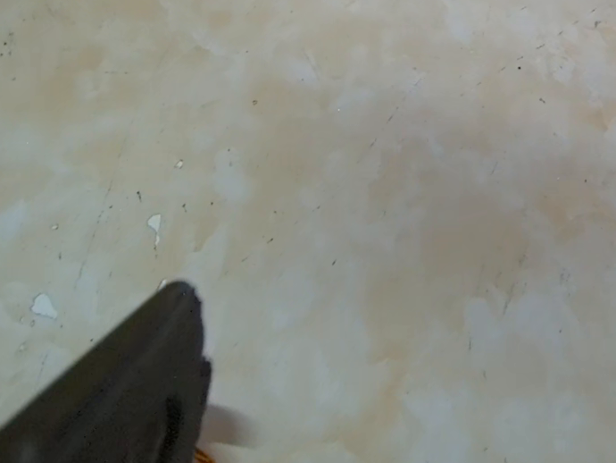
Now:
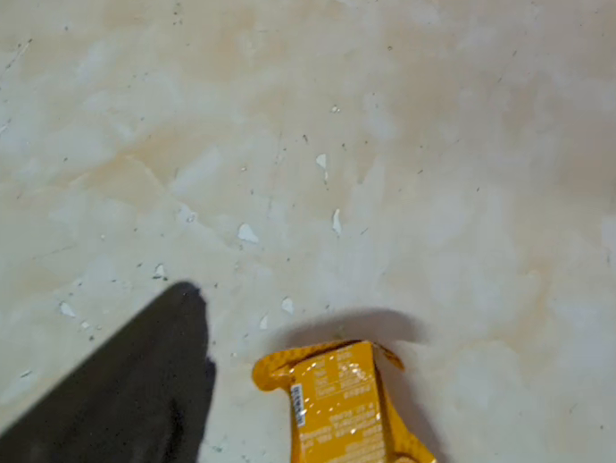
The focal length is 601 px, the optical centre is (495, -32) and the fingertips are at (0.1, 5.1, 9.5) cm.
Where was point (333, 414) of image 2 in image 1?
out of view
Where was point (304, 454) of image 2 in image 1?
out of view
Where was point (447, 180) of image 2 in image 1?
[300, 251]
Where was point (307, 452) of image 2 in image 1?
out of view
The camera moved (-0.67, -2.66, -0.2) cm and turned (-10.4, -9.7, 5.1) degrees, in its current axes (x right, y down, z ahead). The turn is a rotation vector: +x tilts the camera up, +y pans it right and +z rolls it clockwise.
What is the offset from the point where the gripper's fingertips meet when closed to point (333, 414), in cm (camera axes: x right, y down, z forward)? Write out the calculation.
In image 1: out of view, so can't triangulate
Estimated depth ≈ 24.1 cm
Right of the camera ≈ -6.5 cm
Down from the camera ≈ 16.7 cm
Offset = (right, down, depth) - fingertips = (-6.5, 16.7, 24.1) - (0.1, 5.1, 9.5) = (-6.6, 11.6, 14.6) cm
If I closed now, would that point be between the fingertips? no
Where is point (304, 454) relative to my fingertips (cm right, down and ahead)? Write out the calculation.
In image 1: out of view, so can't triangulate
Estimated depth ≈ 23.7 cm
Right of the camera ≈ -7.5 cm
Down from the camera ≈ 17.9 cm
Offset = (right, down, depth) - fingertips = (-7.5, 17.9, 23.7) - (0.1, 5.1, 9.5) = (-7.6, 12.8, 14.2) cm
If I closed now, would that point be between the fingertips? no
